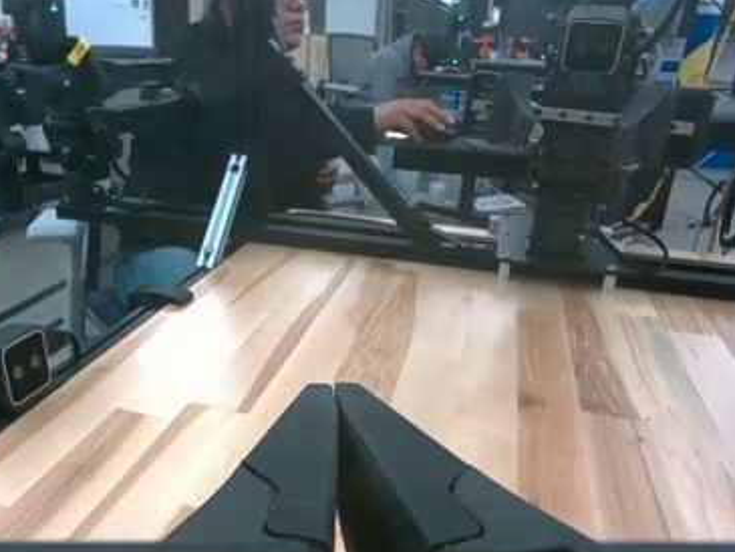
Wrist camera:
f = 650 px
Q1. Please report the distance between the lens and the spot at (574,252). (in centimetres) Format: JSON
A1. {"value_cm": 74.6}

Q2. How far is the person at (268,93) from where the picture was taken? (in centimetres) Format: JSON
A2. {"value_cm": 75.5}

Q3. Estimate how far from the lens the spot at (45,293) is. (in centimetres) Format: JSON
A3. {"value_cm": 227.0}

